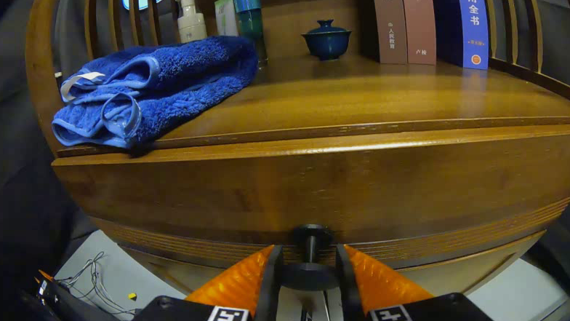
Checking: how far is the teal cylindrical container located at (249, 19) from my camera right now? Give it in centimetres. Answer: 27.8 cm
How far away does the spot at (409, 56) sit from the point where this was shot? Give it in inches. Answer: 9.3 in
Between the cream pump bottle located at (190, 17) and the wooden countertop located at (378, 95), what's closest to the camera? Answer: The wooden countertop
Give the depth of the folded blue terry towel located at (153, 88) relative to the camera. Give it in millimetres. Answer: 136 mm
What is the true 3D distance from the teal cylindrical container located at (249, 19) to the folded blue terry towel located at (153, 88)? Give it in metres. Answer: 0.227 m
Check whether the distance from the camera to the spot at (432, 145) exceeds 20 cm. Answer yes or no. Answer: No
